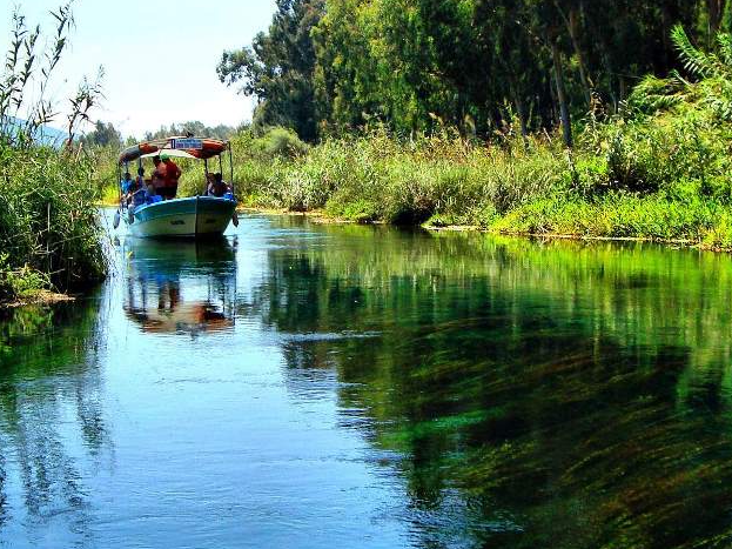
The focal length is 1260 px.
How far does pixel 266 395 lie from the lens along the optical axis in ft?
38.8

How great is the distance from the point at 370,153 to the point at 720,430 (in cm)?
3692

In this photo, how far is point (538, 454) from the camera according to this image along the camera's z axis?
9.28 meters

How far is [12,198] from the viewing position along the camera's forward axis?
62.5 ft

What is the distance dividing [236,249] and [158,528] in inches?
975

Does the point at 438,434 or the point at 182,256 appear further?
the point at 182,256

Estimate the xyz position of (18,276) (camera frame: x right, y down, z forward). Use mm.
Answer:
(-5211, 36, 18834)

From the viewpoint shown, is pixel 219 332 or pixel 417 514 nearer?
pixel 417 514

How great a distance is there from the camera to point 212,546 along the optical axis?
7311 millimetres

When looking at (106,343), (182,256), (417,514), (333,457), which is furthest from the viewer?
(182,256)

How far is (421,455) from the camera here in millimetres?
9351

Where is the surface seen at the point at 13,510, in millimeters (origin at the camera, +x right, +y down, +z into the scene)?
(-2254, 1510, 8062)

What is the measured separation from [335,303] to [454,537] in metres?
11.9

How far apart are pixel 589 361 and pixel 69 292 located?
10.7 metres

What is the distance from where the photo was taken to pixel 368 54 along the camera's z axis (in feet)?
200

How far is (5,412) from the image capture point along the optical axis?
11113mm

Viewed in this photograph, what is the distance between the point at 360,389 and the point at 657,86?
25.5m

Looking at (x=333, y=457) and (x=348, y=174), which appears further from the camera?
(x=348, y=174)

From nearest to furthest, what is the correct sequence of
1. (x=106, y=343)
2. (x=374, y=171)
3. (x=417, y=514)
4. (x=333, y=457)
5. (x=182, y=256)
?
(x=417, y=514) < (x=333, y=457) < (x=106, y=343) < (x=182, y=256) < (x=374, y=171)

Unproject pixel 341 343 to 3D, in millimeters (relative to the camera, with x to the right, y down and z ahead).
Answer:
(-293, 820, 14991)

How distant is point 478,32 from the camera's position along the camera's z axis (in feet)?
148

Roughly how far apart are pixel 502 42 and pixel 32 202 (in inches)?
1093

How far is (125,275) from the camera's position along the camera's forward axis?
973 inches
